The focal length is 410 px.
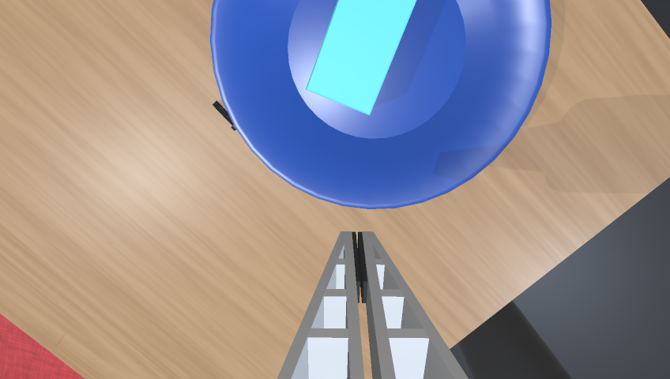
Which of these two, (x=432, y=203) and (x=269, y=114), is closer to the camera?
(x=269, y=114)

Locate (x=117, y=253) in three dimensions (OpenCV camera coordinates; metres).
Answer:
(-0.142, 0.042, 0.271)

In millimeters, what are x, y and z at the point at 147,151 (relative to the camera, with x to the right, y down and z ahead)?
(-114, -23, 253)

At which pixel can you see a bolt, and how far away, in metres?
[223, 113], 0.241 metres

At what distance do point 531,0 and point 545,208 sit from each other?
121mm

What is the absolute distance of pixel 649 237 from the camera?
108.0cm

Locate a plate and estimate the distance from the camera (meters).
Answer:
[419, 110], 0.239 meters

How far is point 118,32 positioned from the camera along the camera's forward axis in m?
0.24

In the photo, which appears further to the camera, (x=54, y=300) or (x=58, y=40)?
(x=54, y=300)

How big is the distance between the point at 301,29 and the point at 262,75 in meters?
0.03

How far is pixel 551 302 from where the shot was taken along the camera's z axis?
1.13 m

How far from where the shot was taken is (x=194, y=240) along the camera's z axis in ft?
0.88

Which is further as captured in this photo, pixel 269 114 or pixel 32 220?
pixel 32 220

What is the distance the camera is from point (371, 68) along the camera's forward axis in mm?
201

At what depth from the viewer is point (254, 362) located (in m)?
0.29

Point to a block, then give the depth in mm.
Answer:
(359, 50), 199 mm

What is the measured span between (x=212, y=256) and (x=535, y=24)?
0.754 feet

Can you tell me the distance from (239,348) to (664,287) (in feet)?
4.17

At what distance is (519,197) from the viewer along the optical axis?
255 mm

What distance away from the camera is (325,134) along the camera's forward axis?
242mm
